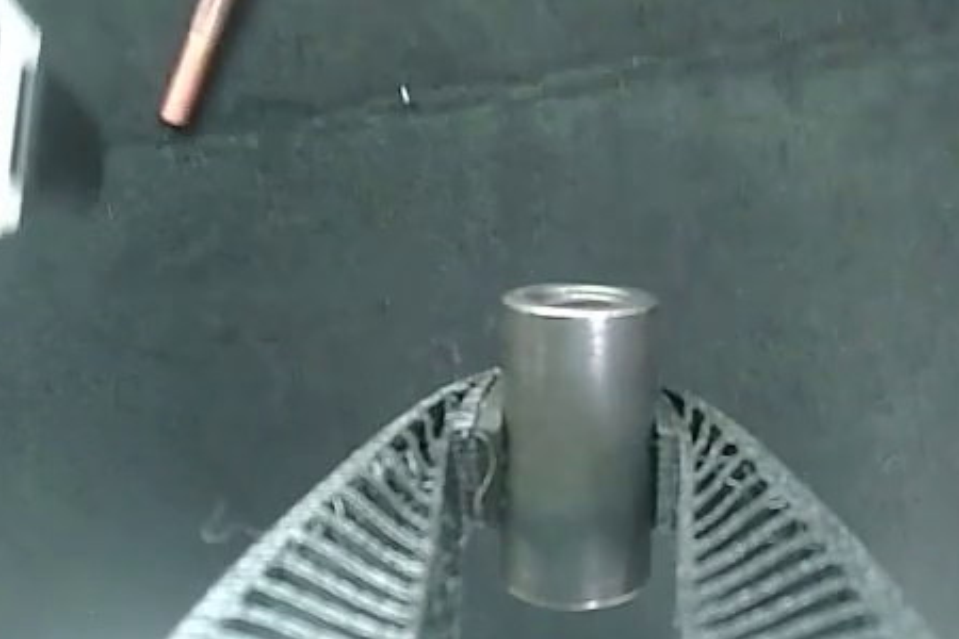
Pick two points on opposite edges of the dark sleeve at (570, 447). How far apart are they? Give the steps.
Real size ≈ 1.9 cm
Endpoints: (508, 447), (653, 447)
Apparent size = 653 - 508 = 145 px
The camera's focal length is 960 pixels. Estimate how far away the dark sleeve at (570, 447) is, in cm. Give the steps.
Depth = focal length · real size / apparent size = 960 · 1.9 / 145 = 12.6 cm
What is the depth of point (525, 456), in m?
0.124
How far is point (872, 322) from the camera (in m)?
0.290
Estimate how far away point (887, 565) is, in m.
0.285
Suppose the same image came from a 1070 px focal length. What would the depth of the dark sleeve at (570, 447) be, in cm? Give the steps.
Depth = focal length · real size / apparent size = 1070 · 1.9 / 145 = 14.0 cm
